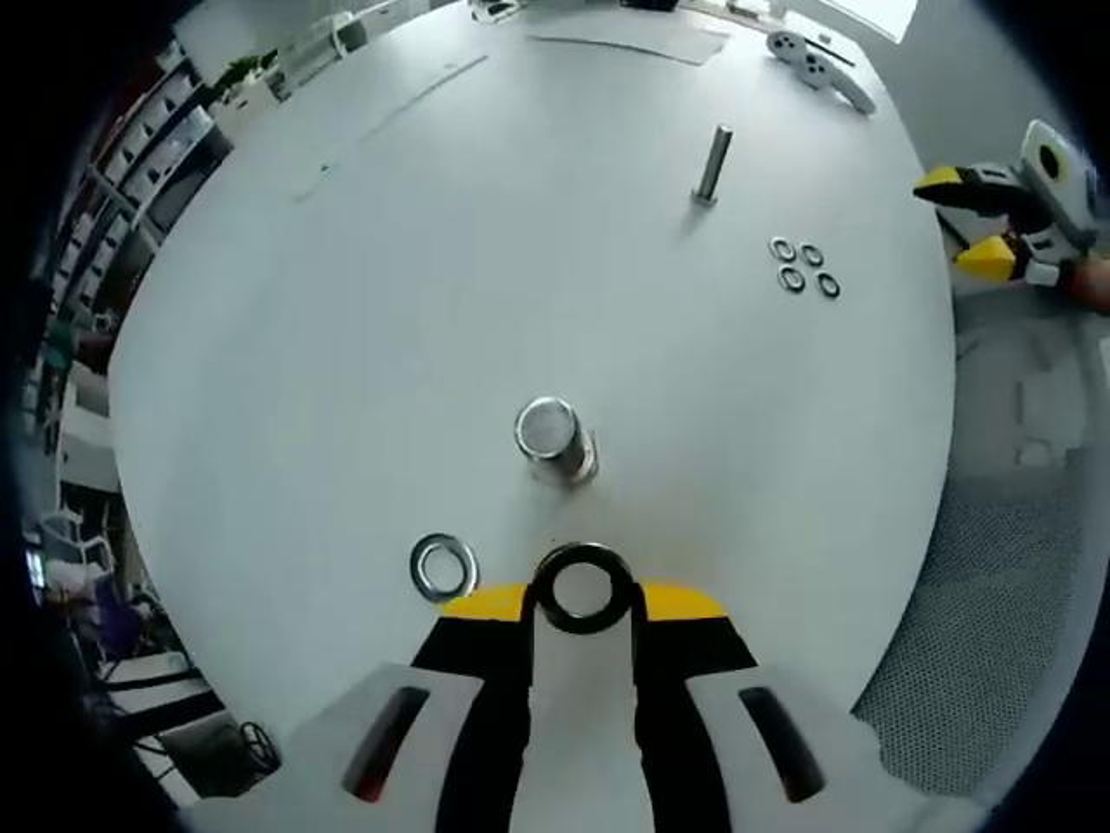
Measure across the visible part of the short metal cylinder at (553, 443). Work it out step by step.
True span ≈ 1.8 cm
Edges: (529, 460), (581, 425)
Span in pixels = √((581 - 529)² + (460 - 425)²) = 63 px
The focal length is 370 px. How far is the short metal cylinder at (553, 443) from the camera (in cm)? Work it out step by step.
Depth = focal length × true span / span in pixels = 370 × 1.8 / 63 = 10.6 cm
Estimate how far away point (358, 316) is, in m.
0.194
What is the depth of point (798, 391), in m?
0.173
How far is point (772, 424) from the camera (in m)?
0.170
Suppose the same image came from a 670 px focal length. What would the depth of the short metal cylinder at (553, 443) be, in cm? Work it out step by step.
Depth = focal length × true span / span in pixels = 670 × 1.8 / 63 = 19.1 cm
